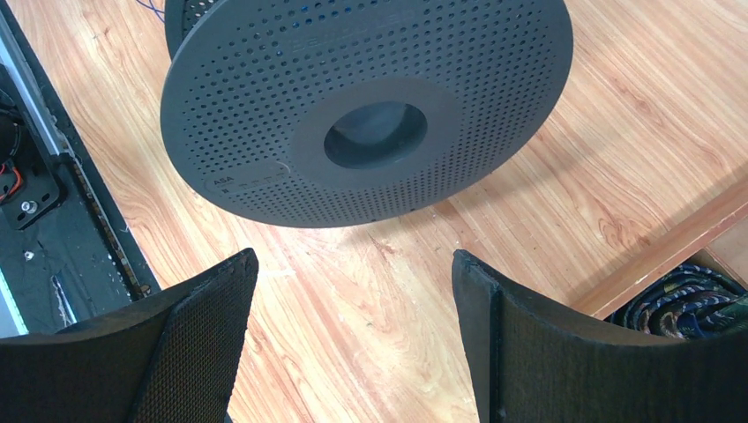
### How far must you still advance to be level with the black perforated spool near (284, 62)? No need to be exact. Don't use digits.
two inches

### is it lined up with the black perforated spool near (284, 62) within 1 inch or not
no

